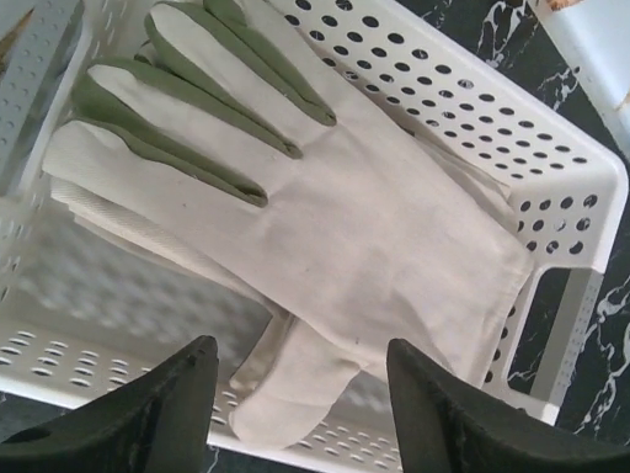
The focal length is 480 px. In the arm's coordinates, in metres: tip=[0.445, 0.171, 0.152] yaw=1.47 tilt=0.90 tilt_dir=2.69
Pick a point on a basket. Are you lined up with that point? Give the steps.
Basket: at (560, 222)
Going straight down, the gripper lands at: (211, 310)
Offset right in the image ~ 0.204 m
Offset up in the image ~ 0.053 m
Image right, in the arm's axes = (cos(yaw), sin(yaw)) = (cos(1.47), sin(1.47)) = (0.101, 0.995)
Image up, in the arm's axes = (-sin(yaw), cos(yaw)) = (-0.995, 0.101)
Move = offset right * image right + offset up * image up = 0.204 * (0.101, 0.995) + 0.053 * (-0.995, 0.101) = (-0.032, 0.208) m
Goal = tip + move = (0.445, 0.171) + (-0.032, 0.208) = (0.413, 0.379) m
Distance to move = sqrt((-0.032)**2 + 0.208**2) = 0.210 m
Lined up (within 0.02 m)? 0.210 >= 0.02, so no
